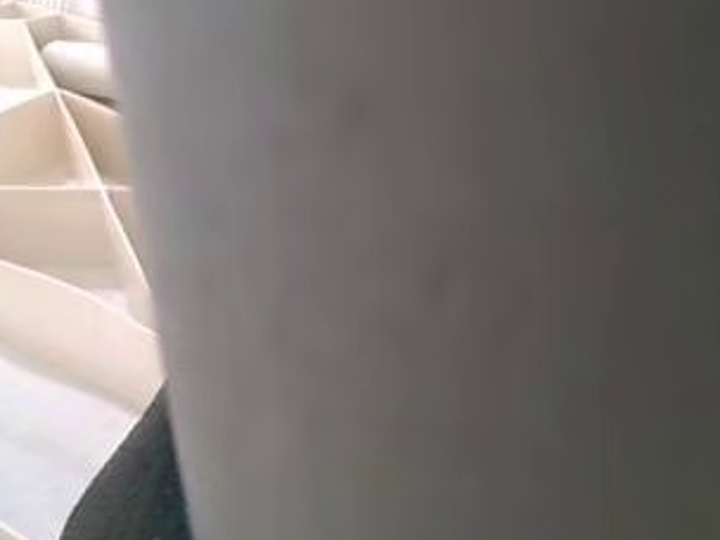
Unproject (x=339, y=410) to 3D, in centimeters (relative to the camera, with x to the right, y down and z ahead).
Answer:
(-0.1, 0.8, 5.9)

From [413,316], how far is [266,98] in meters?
0.015

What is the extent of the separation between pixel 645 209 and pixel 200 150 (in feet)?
0.085

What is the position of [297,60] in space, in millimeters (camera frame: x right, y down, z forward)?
(-3, -11, 51)

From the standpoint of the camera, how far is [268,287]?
0.058 m

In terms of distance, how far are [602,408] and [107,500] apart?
0.037 metres

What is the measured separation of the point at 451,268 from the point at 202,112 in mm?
17

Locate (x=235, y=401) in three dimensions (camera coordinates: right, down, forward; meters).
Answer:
(-0.008, 0.008, 0.063)

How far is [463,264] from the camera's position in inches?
2.05

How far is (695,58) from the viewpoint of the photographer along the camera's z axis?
0.147 ft

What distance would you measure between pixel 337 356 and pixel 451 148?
15 mm

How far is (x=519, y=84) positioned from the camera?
0.155 feet

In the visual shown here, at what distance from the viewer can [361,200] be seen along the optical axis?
0.053 m

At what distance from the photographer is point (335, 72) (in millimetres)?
50

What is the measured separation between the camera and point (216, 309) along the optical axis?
61 mm

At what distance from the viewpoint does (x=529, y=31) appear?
0.046 meters

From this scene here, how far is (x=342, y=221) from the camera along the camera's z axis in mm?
54
